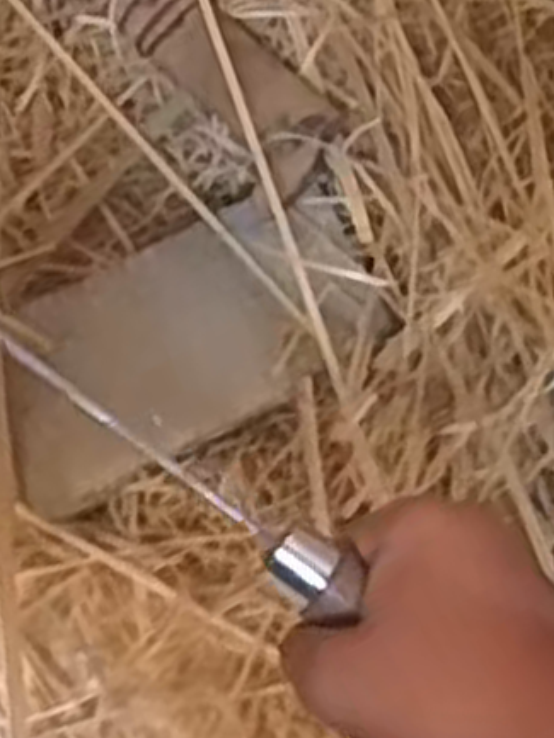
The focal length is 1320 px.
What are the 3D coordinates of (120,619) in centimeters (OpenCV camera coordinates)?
(-8.1, 13.0, 72.8)

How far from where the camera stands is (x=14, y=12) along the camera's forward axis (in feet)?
2.535

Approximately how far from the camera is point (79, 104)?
766 mm

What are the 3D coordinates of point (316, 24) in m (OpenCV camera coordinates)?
(0.022, -0.196, 0.740)

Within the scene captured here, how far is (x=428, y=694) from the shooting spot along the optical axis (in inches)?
15.76

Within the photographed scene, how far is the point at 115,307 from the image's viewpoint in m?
0.718

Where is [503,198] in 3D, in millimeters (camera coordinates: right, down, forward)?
(120, -90, 686)

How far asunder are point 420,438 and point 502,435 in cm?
4.2

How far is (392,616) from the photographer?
0.415m

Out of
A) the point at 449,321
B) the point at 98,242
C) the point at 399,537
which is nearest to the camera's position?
the point at 399,537

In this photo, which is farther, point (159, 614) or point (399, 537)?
point (159, 614)

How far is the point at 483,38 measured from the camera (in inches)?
27.78

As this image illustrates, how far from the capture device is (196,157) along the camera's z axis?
0.754 metres

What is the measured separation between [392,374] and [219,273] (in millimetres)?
113

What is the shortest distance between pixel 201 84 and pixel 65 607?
0.293 m

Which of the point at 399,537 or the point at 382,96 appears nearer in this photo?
the point at 399,537

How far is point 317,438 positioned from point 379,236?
0.121m

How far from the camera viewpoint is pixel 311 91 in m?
0.722

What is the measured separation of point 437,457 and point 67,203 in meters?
0.259

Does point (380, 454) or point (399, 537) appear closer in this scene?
point (399, 537)

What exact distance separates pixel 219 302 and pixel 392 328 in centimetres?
9.5

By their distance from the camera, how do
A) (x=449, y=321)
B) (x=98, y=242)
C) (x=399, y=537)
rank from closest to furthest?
1. (x=399, y=537)
2. (x=449, y=321)
3. (x=98, y=242)

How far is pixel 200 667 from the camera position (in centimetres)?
73.1
